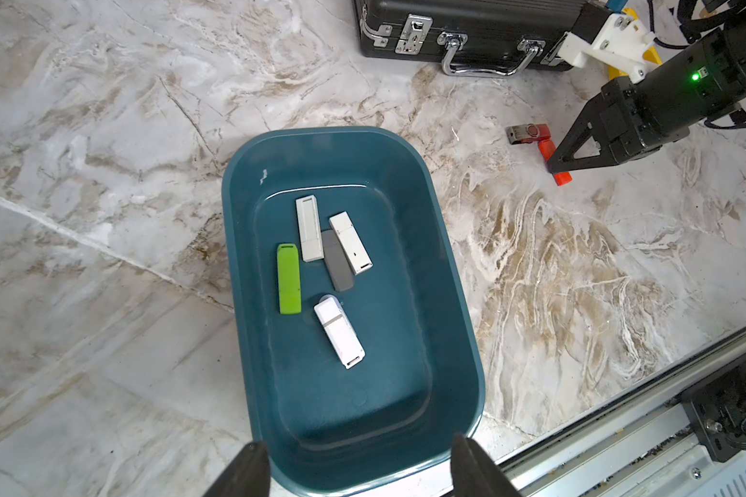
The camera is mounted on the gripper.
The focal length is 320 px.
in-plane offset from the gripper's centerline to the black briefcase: Right by 12.6 centimeters, up by 15.2 centimeters
